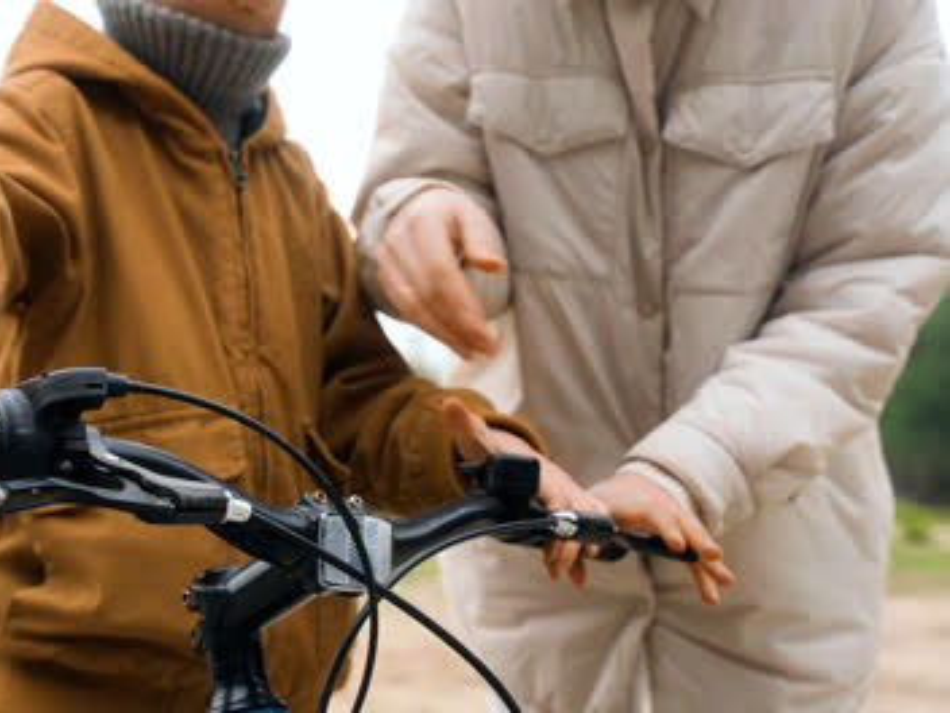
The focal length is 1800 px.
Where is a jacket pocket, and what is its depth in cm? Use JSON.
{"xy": [743, 179], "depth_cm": 129.4}
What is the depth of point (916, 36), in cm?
128.2
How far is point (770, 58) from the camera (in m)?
1.28
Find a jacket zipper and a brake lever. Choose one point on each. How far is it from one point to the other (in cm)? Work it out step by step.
Jacket zipper: at (249, 301), depth ≈ 113.1 cm
Brake lever: at (120, 490), depth ≈ 78.5 cm
Difference across the image ≈ 10.3 cm
Depth difference = 113.1 − 78.5 = 34.6 cm
Distance = √(difference across the image² + depth difference²) = √(10.3² + 34.6²) = 36.1 cm
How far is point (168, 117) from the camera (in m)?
1.12
